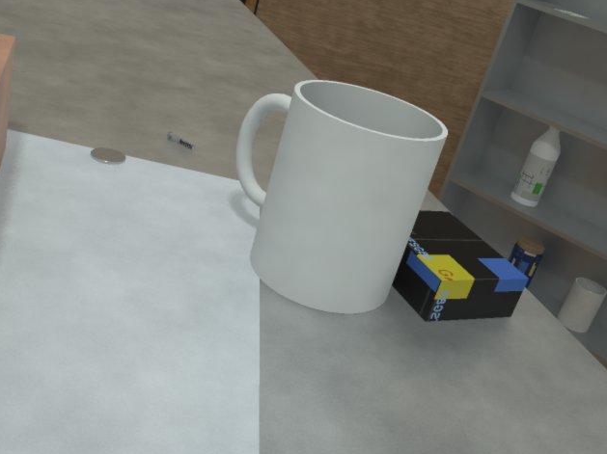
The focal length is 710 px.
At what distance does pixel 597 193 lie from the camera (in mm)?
1777

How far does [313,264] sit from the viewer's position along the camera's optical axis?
1.264ft

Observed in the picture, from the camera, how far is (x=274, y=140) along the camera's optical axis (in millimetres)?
630

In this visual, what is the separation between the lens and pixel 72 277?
1.187 ft

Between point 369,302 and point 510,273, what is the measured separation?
0.314ft

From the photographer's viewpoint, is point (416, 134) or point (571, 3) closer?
point (416, 134)

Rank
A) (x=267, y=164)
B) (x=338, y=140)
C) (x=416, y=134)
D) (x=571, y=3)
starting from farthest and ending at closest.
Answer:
1. (x=571, y=3)
2. (x=267, y=164)
3. (x=416, y=134)
4. (x=338, y=140)

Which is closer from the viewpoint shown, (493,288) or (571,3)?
(493,288)

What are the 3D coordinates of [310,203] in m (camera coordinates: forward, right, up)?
(0.374, 0.004, 0.012)

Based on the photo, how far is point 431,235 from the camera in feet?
1.491

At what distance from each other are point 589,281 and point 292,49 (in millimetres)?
1381

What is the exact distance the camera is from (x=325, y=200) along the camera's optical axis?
0.370 metres

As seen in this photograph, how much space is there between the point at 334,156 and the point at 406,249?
0.099 m

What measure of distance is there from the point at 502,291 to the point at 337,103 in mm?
152

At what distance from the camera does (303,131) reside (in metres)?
0.369

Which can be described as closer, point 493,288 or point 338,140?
point 338,140

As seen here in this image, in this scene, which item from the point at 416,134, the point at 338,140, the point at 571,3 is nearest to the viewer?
the point at 338,140

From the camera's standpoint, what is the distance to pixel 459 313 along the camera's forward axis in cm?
42.5

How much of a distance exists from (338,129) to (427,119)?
0.262 feet

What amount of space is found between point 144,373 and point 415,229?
0.694 feet

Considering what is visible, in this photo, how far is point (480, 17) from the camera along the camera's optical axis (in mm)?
2620

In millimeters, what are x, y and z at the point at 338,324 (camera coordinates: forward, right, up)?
(389, 19, -53)

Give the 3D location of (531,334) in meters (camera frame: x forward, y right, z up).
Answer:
(0.436, 0.140, -0.066)
